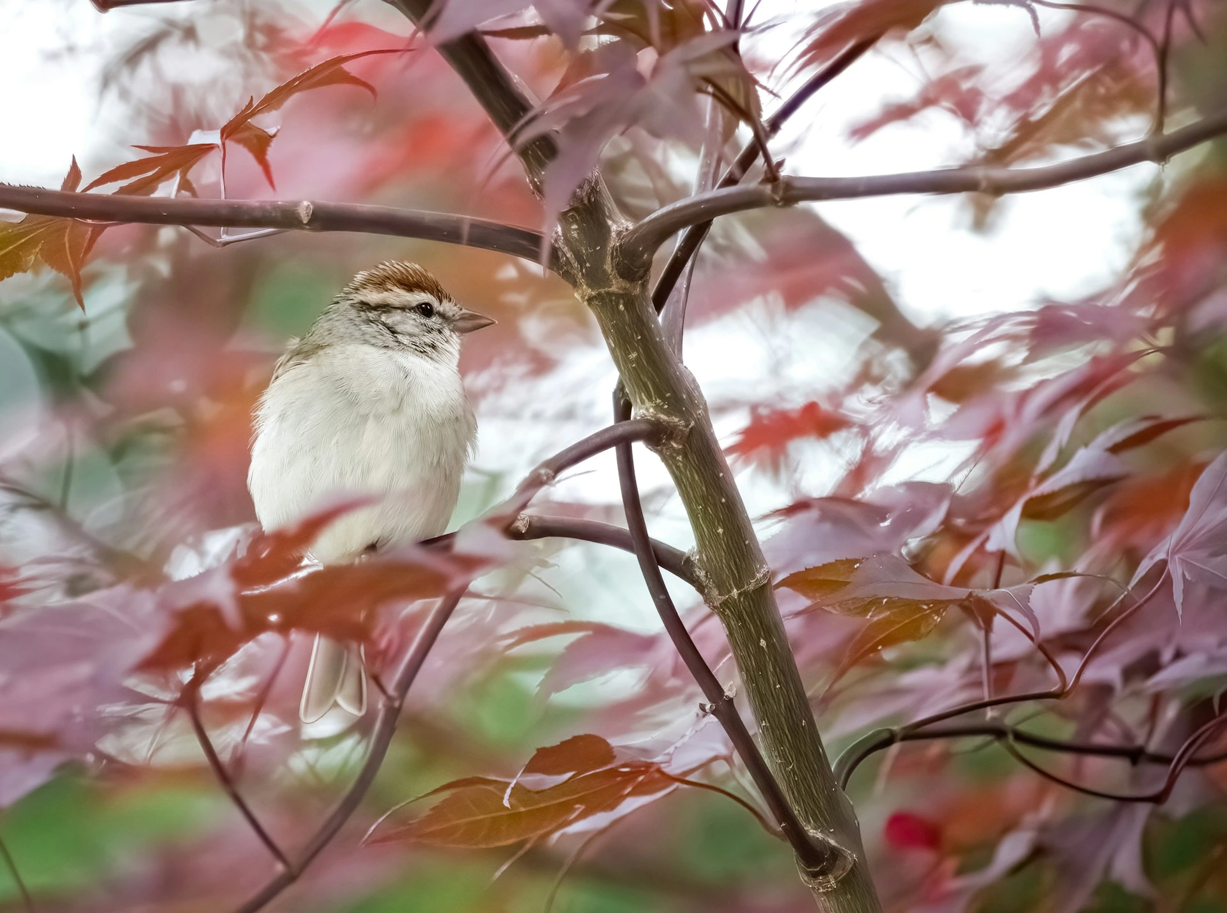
Input: The orange leaf at pixel x=526, y=809 — how long is it?
A. 8.0 centimetres
B. 4.4 centimetres
C. 14.4 centimetres
Output: A. 8.0 centimetres
Input: Can you tell how far the orange leaf at pixel x=526, y=809 is from the camera?
A. 77.6 centimetres
B. 43.8 centimetres
C. 137.6 centimetres
Output: B. 43.8 centimetres
